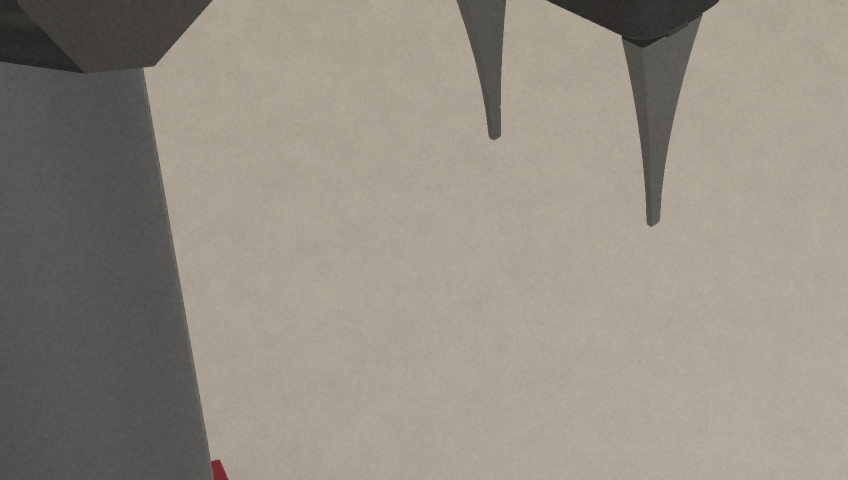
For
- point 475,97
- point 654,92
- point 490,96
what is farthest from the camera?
point 475,97

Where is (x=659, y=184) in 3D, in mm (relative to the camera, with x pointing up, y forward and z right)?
(23, 772, 98)

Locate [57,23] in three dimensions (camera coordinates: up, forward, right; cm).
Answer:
(2.7, 22.7, -4.5)

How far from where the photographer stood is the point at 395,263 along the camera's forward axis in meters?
0.980

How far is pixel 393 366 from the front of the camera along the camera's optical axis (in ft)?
2.973

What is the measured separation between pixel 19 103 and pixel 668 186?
798 millimetres

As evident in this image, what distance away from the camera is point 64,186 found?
0.907 ft

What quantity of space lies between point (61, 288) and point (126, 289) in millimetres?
14

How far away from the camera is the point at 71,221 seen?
28.1 cm

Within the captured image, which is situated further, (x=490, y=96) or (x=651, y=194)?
(x=490, y=96)

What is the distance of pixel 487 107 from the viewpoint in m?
0.834

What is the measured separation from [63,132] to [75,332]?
0.036 metres

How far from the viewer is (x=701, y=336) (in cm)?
92.1

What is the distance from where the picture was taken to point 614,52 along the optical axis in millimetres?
1169

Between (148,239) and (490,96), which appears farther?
(490,96)

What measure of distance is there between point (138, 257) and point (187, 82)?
2.827 ft

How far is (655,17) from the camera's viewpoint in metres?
0.696

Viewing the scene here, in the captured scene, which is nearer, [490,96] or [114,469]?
[114,469]

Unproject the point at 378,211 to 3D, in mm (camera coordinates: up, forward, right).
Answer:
(16, 1022, -25)

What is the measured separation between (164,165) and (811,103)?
0.386 m

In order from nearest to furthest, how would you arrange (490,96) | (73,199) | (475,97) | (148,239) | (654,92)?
(73,199) < (148,239) < (654,92) < (490,96) < (475,97)

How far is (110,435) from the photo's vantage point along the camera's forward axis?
1.009ft

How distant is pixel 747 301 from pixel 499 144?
0.200 m
